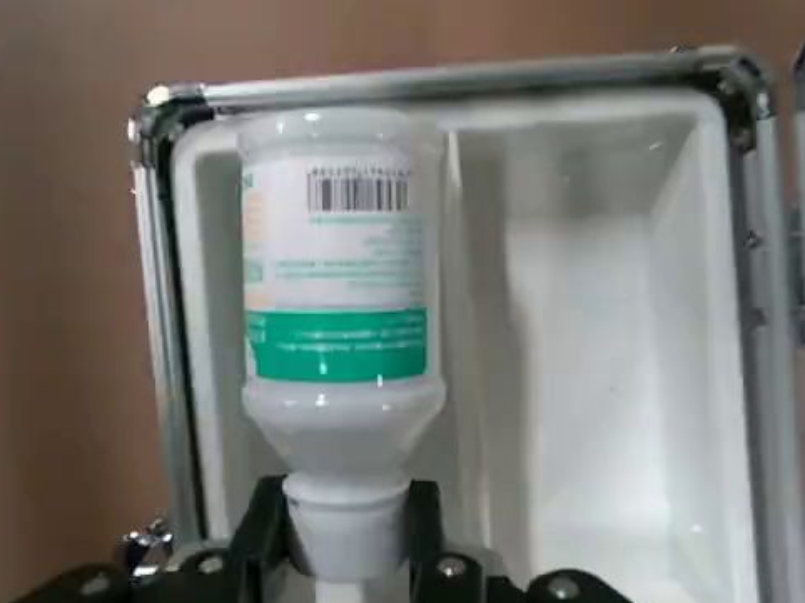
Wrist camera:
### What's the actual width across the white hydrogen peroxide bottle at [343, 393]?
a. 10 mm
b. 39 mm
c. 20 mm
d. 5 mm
b

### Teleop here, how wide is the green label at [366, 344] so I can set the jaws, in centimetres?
1.3 cm.

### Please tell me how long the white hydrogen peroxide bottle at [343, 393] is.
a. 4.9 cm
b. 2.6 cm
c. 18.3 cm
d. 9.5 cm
d

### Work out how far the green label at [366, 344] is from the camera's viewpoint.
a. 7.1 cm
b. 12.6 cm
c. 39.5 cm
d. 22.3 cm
b

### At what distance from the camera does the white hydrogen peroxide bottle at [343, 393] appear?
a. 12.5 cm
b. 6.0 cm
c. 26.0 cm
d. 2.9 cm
a

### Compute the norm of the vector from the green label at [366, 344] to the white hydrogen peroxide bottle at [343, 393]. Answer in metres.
0.010 m.

